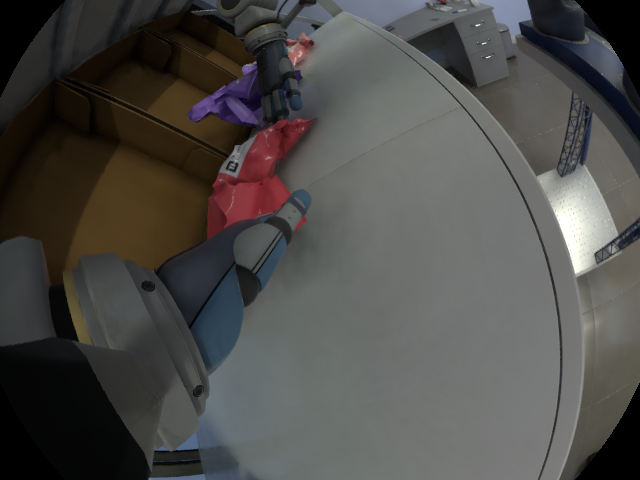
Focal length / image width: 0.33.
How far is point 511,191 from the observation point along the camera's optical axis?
7.7 cm

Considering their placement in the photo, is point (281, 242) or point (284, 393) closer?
point (281, 242)

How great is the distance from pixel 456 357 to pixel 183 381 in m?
0.109

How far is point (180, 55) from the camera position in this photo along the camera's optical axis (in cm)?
32.0

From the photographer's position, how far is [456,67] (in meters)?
1.301

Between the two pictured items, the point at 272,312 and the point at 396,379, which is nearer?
the point at 396,379

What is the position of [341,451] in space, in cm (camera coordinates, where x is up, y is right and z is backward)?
(-14.0, 1.4, -8.9)

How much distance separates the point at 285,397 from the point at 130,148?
48.9cm

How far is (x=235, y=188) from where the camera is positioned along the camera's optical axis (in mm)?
205

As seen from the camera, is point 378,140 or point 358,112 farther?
point 358,112

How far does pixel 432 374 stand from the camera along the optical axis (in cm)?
8.0

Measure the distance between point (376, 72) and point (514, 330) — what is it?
267 mm

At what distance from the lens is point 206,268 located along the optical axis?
0.064 meters

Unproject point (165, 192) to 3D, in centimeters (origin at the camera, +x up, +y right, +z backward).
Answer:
(9.2, -30.1, -32.7)

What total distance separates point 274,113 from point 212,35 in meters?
0.726

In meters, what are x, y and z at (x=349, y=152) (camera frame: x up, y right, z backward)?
(0.076, 0.026, -0.172)

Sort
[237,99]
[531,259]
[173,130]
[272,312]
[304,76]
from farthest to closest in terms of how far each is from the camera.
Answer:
[304,76]
[237,99]
[173,130]
[272,312]
[531,259]

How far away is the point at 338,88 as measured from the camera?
0.226m

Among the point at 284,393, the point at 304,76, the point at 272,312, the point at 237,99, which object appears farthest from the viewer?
the point at 304,76

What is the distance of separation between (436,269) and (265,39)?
0.324 metres

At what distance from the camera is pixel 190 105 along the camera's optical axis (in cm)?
40.6

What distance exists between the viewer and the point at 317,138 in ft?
0.705

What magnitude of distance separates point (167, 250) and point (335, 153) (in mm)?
327
